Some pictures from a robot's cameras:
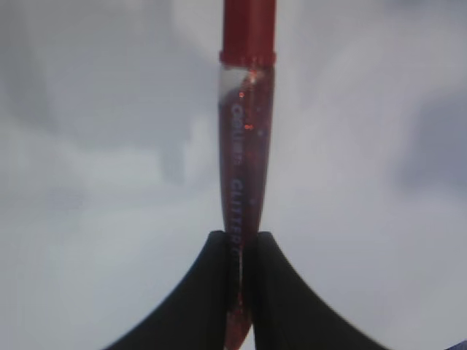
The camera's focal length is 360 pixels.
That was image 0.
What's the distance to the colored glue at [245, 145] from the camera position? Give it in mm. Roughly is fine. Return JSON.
{"value_mm": 91}
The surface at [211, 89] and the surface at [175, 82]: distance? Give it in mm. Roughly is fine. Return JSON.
{"value_mm": 20}
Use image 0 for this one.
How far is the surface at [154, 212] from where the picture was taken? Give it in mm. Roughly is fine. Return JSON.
{"value_mm": 218}
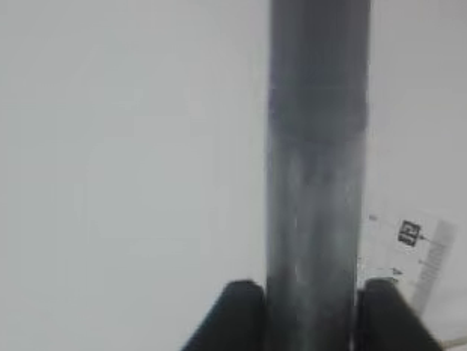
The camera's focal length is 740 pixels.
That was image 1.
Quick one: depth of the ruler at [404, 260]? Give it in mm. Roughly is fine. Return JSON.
{"value_mm": 164}
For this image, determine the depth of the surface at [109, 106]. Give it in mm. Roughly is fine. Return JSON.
{"value_mm": 494}
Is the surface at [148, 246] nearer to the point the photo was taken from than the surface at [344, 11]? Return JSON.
{"value": false}
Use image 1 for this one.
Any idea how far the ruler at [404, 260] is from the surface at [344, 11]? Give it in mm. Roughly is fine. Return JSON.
{"value_mm": 85}
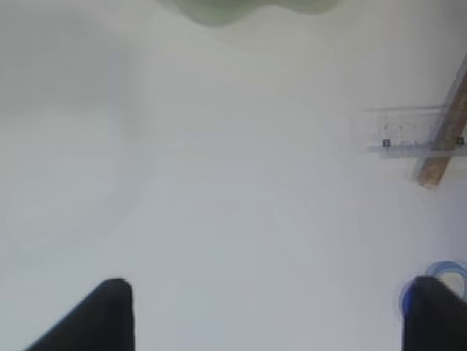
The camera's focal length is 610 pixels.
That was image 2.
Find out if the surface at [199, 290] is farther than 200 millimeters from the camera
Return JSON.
{"value": true}
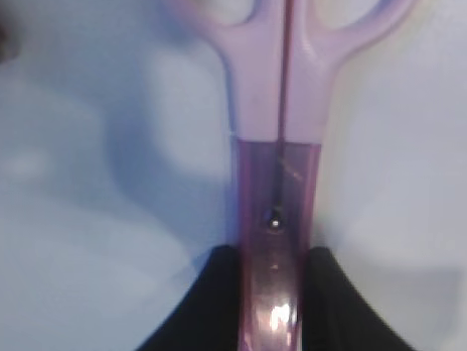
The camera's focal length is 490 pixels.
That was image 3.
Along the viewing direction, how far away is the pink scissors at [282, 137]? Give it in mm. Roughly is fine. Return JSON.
{"value_mm": 106}
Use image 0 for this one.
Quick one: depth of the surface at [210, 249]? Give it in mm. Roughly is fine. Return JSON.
{"value_mm": 103}
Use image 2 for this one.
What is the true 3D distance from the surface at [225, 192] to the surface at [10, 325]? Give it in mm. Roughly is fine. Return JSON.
{"value_mm": 166}
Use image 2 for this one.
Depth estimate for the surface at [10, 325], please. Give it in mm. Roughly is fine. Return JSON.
{"value_mm": 415}
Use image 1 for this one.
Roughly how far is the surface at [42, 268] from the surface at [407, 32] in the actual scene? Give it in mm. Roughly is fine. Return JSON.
{"value_mm": 456}
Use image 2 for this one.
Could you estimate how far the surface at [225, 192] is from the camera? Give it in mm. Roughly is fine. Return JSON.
{"value_mm": 420}
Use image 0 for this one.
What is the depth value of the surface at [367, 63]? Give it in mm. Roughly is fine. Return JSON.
{"value_mm": 201}
